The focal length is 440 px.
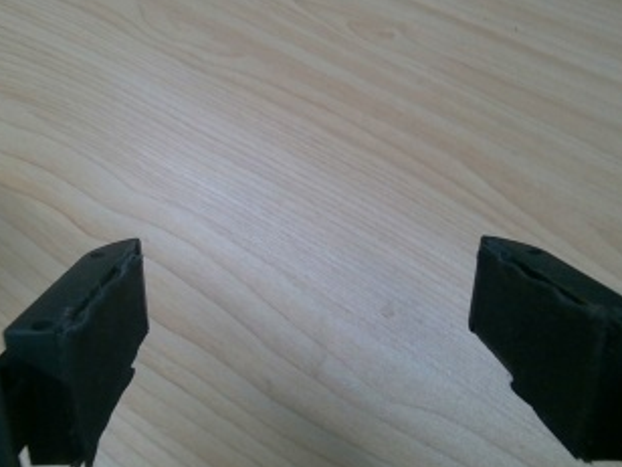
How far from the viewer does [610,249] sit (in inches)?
7.72

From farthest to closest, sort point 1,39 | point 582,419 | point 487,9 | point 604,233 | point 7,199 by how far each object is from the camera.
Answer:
point 487,9
point 1,39
point 604,233
point 7,199
point 582,419

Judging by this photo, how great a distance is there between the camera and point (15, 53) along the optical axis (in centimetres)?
22.4

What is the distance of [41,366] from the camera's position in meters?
0.06

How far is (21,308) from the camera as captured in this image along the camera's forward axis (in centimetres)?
15.7

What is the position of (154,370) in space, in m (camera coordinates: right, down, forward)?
(-0.056, 0.049, 0.152)

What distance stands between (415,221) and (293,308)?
6.6 centimetres

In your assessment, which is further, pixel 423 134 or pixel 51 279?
pixel 423 134

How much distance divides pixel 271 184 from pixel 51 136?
0.357 feet

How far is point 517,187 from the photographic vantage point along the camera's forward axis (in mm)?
208

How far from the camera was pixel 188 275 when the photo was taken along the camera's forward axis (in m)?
0.17

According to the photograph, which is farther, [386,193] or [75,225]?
[386,193]

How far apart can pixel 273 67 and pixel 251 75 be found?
0.53 inches

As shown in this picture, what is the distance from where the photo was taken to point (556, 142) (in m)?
0.22

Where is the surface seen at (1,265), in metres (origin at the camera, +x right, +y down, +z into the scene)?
(-0.124, 0.013, 0.164)

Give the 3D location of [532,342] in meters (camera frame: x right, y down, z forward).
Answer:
(0.037, 0.019, 0.078)

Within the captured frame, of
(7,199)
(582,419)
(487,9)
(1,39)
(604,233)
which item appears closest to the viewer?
(582,419)

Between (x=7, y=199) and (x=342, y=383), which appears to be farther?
(x=7, y=199)

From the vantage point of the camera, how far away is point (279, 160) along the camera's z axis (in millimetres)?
203

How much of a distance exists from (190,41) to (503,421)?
23.3 cm

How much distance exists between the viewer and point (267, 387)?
154 mm

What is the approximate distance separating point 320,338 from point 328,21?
0.616 feet

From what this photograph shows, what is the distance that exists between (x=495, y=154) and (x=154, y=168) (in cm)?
16.0
